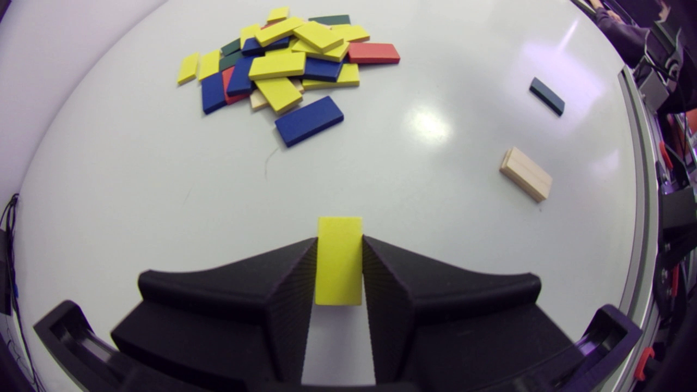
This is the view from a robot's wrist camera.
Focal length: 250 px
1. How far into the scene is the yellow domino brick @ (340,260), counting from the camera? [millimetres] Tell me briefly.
Roughly 126 mm from the viewpoint.
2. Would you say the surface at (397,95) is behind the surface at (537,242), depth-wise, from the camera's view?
yes
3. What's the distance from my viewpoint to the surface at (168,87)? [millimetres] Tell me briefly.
The camera is 199 mm from the surface at (168,87).
